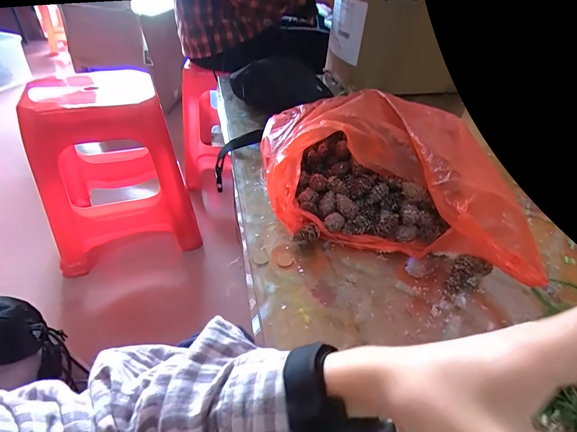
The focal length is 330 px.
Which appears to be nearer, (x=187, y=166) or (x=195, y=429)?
(x=195, y=429)

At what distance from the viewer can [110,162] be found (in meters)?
1.136

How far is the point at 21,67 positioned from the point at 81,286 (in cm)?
199.8

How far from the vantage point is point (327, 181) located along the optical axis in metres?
0.447

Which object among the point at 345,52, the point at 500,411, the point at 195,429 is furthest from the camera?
the point at 345,52

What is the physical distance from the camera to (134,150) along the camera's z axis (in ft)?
3.714

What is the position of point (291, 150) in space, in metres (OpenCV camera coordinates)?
(0.004, -0.077, 0.392)

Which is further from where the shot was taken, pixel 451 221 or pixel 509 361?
pixel 451 221

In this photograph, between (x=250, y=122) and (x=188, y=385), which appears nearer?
(x=188, y=385)

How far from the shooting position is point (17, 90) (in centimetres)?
213.6

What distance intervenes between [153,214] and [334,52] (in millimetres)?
682

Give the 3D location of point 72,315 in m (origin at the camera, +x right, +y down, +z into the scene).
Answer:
(-0.613, 0.281, 0.944)

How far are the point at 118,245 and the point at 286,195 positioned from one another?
80.1 cm

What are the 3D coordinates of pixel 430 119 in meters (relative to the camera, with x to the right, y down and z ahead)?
(0.202, -0.137, 0.473)

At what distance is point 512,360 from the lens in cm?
13.8

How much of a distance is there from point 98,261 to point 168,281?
0.221 meters

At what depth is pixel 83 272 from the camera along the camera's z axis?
0.992 metres

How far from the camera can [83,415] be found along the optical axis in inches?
8.13

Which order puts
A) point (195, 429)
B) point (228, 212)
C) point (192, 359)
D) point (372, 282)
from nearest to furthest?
point (195, 429) → point (192, 359) → point (372, 282) → point (228, 212)

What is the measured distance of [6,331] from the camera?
0.495 metres

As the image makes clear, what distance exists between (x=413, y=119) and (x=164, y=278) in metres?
0.872

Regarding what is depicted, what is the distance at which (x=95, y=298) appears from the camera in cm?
97.8

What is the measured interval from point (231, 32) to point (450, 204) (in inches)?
37.72
